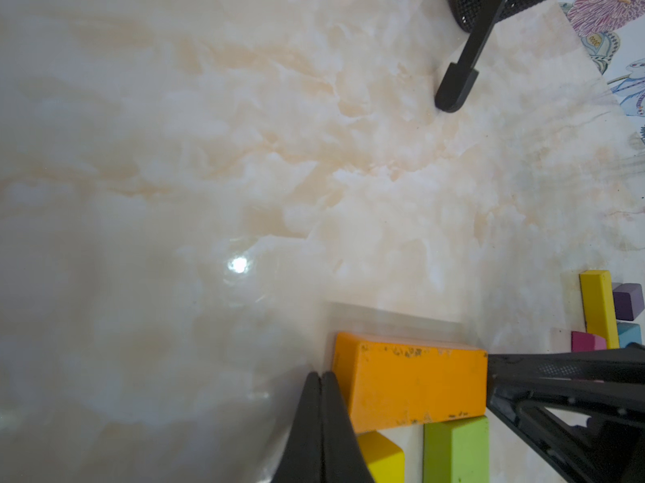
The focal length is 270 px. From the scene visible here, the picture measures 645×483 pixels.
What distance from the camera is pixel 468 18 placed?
0.163 meters

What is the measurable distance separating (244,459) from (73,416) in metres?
0.047

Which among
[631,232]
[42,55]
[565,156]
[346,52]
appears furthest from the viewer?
[631,232]

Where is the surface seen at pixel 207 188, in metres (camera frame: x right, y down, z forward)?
(-0.036, -0.015, 0.084)

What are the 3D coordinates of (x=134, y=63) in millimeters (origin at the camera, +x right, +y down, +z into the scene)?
(-53, -47, 76)

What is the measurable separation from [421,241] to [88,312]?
0.425 ft

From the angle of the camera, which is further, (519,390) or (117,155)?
(519,390)

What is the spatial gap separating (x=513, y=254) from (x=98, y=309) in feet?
0.739

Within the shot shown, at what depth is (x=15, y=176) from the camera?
6.2 cm

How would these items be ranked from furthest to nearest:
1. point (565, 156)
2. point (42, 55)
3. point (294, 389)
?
point (565, 156) > point (294, 389) > point (42, 55)

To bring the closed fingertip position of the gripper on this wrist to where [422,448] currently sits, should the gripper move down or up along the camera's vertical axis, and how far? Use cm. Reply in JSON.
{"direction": "down", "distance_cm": 4.2}

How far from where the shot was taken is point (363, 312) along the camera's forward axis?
0.114 m

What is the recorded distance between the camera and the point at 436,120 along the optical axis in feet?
0.494

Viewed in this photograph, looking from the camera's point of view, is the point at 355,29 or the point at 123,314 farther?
the point at 355,29

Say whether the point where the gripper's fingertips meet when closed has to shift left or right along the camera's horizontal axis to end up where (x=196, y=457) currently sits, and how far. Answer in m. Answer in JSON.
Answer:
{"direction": "left", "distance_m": 0.036}

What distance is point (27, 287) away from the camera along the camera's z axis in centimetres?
6.2

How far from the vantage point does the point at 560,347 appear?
22.3 centimetres

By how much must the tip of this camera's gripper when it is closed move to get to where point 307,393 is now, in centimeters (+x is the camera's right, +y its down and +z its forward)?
(-0.5, -0.5, -1.3)

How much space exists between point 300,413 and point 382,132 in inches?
4.39

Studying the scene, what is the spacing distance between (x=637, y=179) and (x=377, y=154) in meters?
0.574

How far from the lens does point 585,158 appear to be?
0.294 m

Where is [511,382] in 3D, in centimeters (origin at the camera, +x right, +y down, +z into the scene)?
(9.3, 6.4, 13.3)

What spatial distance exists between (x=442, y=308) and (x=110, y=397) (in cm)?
13.7

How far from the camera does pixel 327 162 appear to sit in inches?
4.29

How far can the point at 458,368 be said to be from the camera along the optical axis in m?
0.123

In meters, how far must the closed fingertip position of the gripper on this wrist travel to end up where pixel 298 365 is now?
0.011

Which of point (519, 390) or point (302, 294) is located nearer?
point (302, 294)
